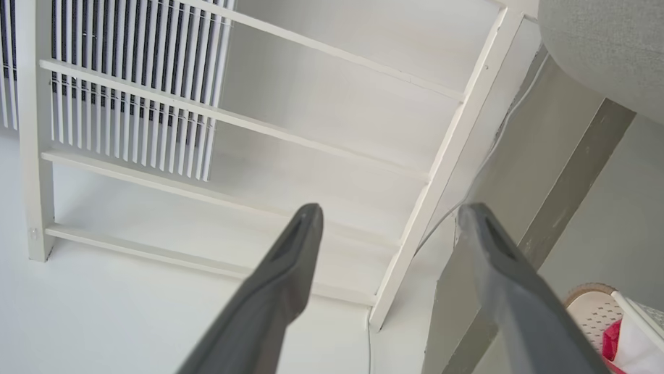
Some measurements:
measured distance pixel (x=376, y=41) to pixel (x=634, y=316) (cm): 79.5
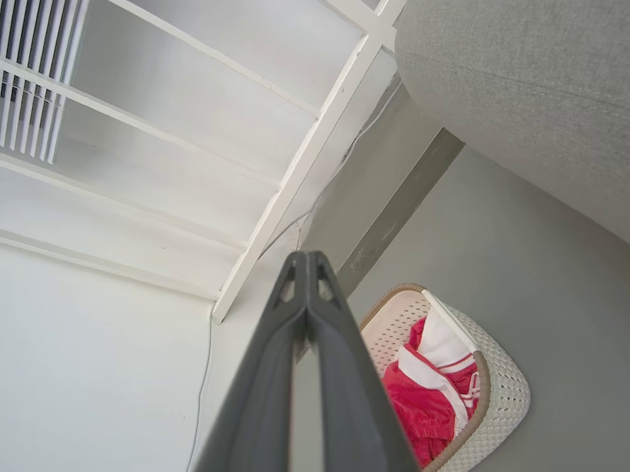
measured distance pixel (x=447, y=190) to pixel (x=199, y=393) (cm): 83.6
